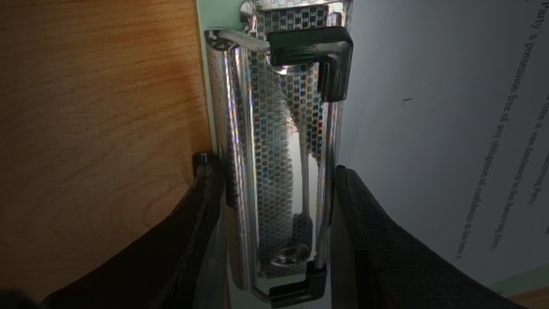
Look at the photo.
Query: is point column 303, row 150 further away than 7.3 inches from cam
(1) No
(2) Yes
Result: 1
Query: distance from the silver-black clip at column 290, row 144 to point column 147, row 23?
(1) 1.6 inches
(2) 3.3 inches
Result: 1
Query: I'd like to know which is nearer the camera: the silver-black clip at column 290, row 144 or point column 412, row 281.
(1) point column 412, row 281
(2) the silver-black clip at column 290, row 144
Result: 1
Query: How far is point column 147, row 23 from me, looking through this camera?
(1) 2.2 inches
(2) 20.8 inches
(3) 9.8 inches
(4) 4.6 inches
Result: 4
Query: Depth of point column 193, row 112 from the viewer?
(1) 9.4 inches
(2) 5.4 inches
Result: 2
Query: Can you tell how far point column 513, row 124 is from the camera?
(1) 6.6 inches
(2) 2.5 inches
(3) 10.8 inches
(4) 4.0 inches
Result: 1
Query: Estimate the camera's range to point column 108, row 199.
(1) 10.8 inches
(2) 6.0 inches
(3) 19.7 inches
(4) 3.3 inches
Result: 2
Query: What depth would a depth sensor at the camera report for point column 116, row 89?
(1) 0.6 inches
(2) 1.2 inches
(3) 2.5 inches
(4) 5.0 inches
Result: 4
